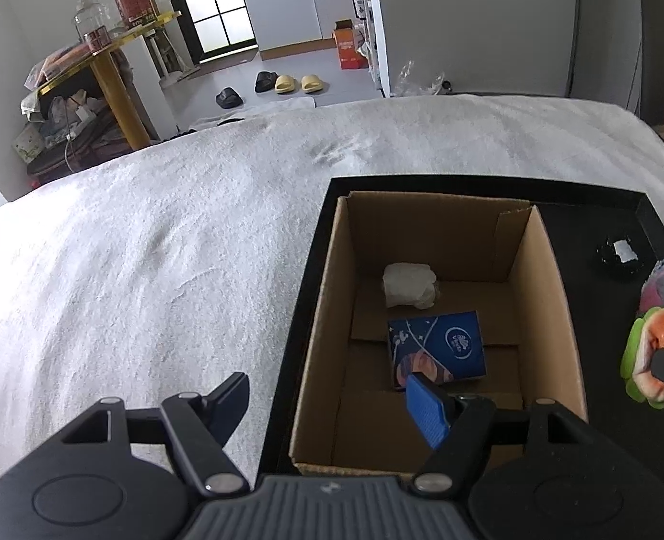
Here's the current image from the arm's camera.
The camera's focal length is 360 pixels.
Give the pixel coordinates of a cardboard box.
319,319

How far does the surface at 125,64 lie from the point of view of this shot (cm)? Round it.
107

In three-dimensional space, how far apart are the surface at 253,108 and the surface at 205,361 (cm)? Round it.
160

